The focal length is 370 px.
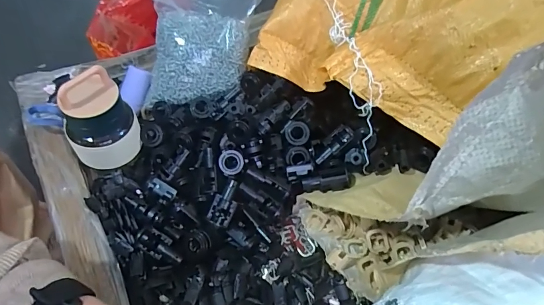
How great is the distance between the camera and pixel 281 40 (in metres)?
0.477

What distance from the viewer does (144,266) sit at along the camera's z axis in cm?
37.5

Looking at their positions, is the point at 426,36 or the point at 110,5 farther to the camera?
the point at 110,5

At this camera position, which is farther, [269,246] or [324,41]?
[324,41]

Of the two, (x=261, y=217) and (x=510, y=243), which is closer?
(x=510, y=243)

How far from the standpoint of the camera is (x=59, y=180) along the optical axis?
1.368ft

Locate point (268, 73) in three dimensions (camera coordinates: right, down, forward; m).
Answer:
(-0.006, -0.098, 0.471)

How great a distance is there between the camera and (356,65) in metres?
0.414

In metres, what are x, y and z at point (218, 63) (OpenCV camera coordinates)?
(-0.067, -0.109, 0.464)

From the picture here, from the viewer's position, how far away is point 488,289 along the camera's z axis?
0.996ft

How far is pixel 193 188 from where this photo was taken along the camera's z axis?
1.370 ft

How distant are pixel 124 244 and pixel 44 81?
281 mm

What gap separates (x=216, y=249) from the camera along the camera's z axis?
39.3cm

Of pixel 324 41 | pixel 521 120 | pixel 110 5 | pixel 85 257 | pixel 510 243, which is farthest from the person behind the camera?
pixel 110 5

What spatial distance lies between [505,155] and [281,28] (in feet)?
0.940

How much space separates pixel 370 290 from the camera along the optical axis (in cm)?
37.0

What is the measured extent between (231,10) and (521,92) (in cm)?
33.8

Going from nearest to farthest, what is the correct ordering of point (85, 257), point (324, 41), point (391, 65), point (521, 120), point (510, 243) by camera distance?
point (510, 243) → point (521, 120) → point (85, 257) → point (391, 65) → point (324, 41)

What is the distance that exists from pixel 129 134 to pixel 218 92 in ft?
0.399

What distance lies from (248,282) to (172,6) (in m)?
0.342

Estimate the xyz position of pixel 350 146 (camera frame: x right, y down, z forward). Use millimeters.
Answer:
(87, -6, 423)

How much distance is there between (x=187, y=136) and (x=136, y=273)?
16.1 centimetres

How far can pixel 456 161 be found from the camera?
31.3 centimetres
